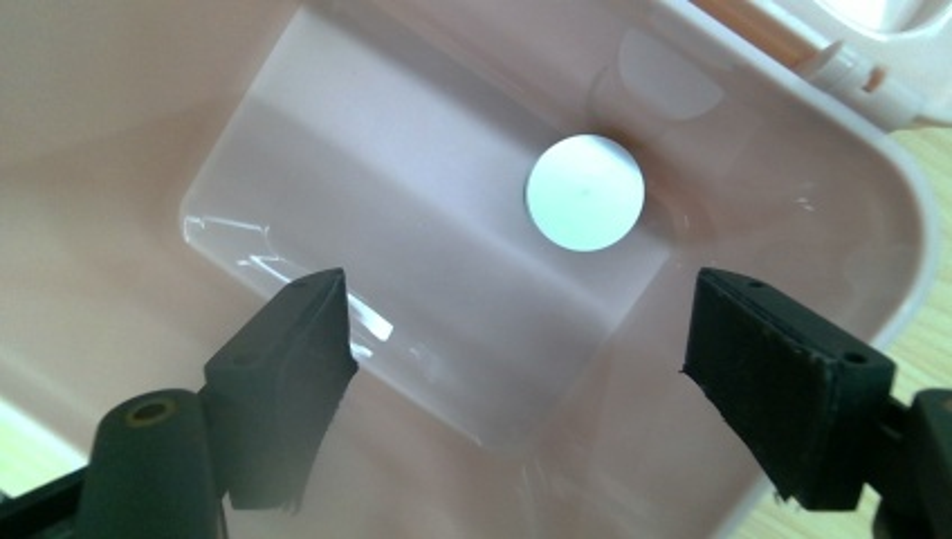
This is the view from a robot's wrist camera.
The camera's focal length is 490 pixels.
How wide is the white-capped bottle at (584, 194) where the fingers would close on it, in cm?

Maybe 4.0 centimetres.

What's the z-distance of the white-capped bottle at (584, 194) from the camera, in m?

About 0.170 metres from the camera.

